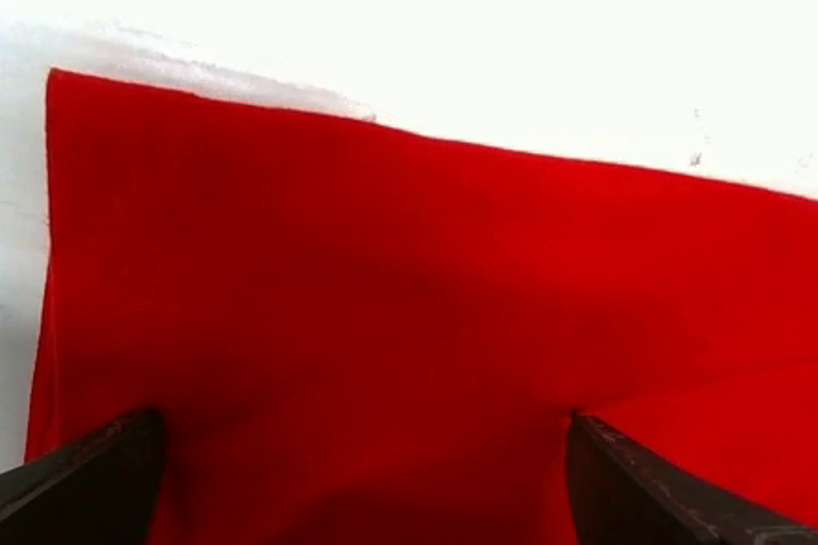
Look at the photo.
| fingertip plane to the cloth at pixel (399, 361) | 0.009 m |
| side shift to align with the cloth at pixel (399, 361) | 0.008 m right |
